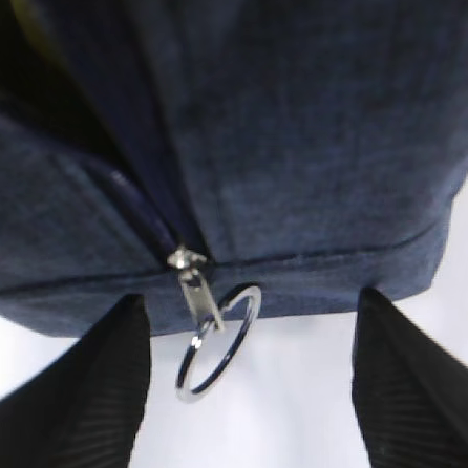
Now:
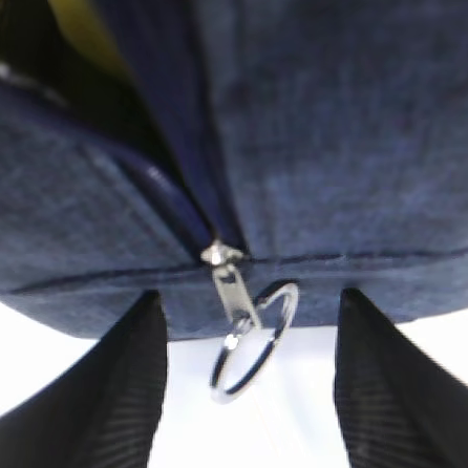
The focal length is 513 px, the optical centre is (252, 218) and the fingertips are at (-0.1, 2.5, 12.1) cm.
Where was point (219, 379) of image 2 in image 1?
[185, 379]
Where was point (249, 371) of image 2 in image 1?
[215, 371]
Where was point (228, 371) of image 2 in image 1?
[194, 372]
